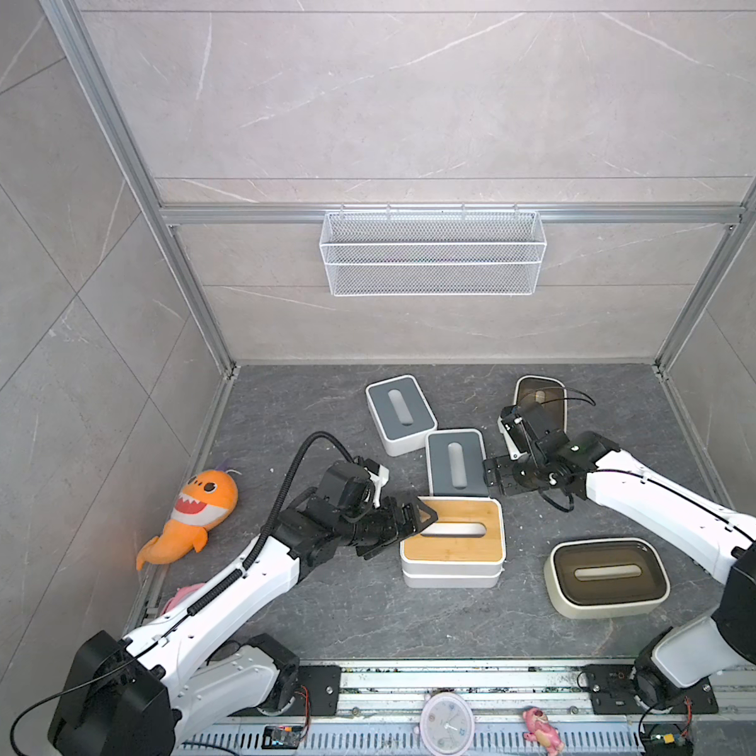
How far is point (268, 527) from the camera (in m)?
0.573
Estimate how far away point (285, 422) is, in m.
1.110
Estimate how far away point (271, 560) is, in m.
0.537
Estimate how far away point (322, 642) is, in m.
0.803
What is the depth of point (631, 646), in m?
0.801
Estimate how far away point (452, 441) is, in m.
1.008
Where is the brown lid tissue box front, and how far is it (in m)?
(584, 580), 0.813 m
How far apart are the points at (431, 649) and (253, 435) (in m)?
0.616
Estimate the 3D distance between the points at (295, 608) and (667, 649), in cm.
60.5
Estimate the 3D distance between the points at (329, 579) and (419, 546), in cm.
20.7
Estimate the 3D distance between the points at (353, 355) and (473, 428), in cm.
43.1
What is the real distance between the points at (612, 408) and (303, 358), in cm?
82.3
